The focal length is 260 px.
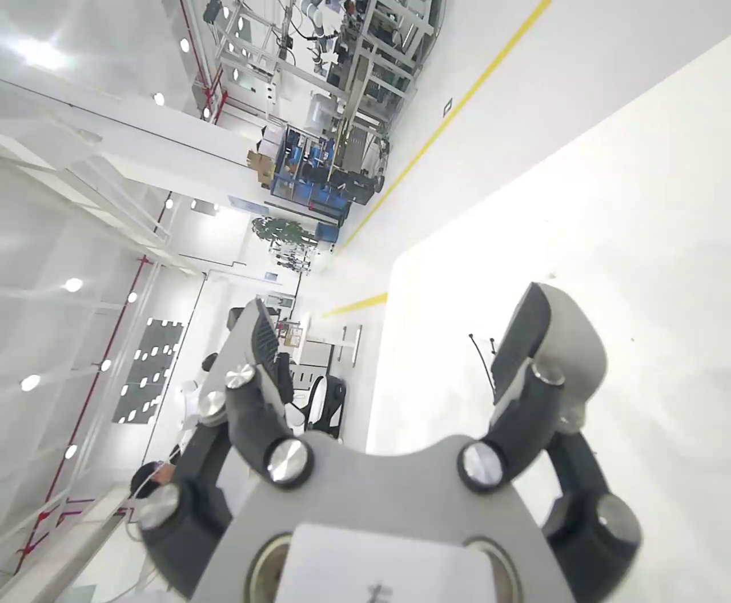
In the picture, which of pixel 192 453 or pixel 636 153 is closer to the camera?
pixel 192 453

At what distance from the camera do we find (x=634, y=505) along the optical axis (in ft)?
0.667

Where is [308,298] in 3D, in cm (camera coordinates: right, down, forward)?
(-215.9, 43.6, 690.5)

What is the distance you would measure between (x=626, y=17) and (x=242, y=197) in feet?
18.380

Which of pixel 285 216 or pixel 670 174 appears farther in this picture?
pixel 285 216

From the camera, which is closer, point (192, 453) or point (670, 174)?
point (192, 453)

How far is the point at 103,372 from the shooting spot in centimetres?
571.6

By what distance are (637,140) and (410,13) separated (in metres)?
3.798

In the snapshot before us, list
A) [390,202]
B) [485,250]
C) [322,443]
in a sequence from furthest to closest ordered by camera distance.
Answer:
[390,202]
[485,250]
[322,443]

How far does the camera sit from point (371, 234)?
3.575m

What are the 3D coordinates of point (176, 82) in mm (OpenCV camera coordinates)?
(-4430, -4195, 5339)

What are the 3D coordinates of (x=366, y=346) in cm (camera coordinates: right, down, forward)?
(-22.8, 70.9, 280.0)

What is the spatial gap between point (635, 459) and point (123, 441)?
880.0cm

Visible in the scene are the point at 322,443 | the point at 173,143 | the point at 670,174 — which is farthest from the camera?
the point at 173,143

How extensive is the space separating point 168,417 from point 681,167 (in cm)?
847.3

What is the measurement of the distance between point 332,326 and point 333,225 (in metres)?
2.628

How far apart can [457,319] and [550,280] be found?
17.9 cm

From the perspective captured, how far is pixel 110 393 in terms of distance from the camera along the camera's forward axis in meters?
5.703

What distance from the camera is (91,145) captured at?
4.036 meters

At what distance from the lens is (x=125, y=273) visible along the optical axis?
19.845 feet

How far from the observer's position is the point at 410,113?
3.288m

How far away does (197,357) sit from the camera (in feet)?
20.696

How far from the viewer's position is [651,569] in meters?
0.185
